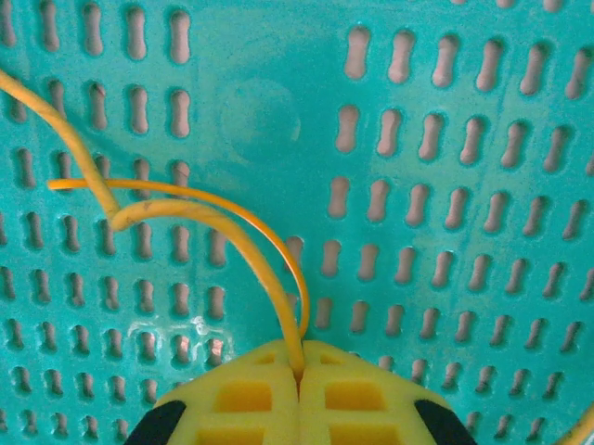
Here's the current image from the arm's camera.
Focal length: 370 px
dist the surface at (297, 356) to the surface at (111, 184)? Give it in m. 0.058 m
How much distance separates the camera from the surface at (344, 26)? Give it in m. 0.074 m
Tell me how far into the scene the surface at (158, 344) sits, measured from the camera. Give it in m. 0.100 m
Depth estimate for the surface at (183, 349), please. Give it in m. 0.100 m
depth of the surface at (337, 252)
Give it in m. 0.089 m
